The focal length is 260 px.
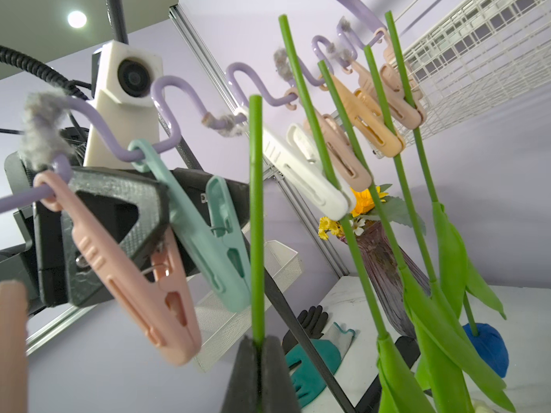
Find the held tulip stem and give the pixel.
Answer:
[256,216]

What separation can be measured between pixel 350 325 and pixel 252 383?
0.625m

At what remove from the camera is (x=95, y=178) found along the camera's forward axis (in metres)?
0.106

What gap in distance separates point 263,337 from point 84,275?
0.084 metres

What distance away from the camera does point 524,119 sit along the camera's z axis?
1.222 feet

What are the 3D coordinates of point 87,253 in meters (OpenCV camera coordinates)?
(-0.062, 0.014, 0.082)

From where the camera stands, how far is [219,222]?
137 mm

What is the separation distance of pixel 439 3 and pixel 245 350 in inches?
18.02

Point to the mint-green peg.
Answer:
[208,241]

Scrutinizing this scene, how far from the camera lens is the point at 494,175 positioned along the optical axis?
1.420 ft

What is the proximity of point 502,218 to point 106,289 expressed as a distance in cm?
55.8

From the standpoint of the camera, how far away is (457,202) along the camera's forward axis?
1.629 feet

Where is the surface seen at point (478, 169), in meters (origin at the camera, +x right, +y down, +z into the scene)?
(0.321, -0.056, 0.445)

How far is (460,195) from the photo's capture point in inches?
19.16

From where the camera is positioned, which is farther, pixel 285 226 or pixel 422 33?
pixel 285 226

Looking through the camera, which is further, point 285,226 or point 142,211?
point 285,226

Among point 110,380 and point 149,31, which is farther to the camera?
point 149,31

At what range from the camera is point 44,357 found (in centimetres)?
53.5

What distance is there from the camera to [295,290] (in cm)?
81.1
